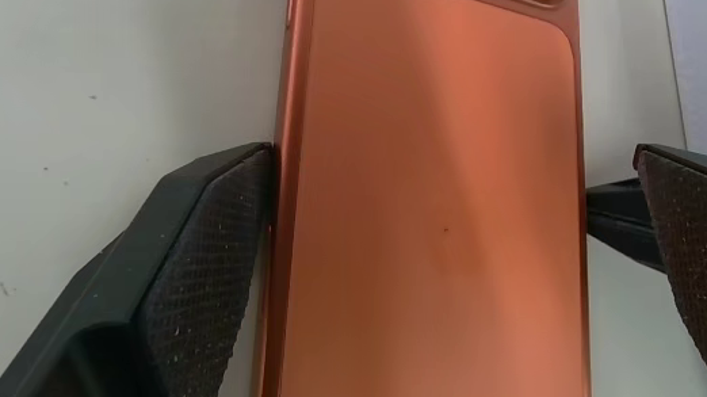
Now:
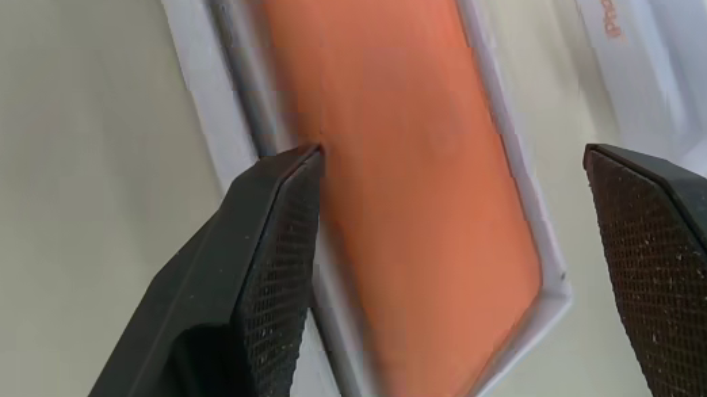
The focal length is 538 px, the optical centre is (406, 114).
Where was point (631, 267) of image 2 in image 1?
on the gripper
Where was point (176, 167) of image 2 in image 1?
[646, 61]
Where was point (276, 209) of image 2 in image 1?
on the gripper
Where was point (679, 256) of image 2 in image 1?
on the gripper
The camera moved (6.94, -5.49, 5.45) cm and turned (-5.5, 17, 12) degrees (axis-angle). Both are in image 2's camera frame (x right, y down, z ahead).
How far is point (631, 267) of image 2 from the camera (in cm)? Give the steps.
In image 1: it moves with the camera, so can't triangulate
Depth by eye: about 8.4 cm
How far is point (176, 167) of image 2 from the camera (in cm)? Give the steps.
In image 1: (646, 61)
Lens distortion: small
With the camera's turn undone = (646, 61) rotated by (5.5, -17, -12) degrees = (456, -16)
Parallax in x = 456 - 176 = 280 px
Pixels from centre = 456 - 406 = 50 px
Depth = (focal length * move right - pixels from centre * move ahead) / parallax = (538 * 6.94 - 50 * 5.45) / 280 = (3733.72 - 272.5) / 280 = 3461.22 / 280 = 12.4 cm
